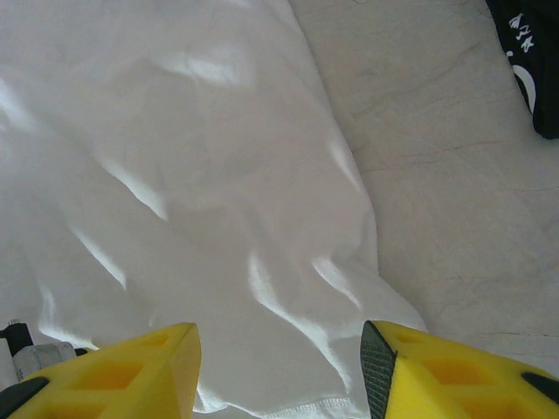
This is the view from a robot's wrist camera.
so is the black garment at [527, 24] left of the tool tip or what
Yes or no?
No.
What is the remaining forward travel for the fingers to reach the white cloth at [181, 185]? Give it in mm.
198mm.
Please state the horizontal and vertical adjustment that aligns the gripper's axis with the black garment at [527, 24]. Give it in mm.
Right: 148mm / up: 83mm.
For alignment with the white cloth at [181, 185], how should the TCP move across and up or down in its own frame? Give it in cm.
Left: 8.1cm / down: 3.5cm.
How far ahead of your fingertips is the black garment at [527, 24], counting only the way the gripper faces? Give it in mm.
164mm.
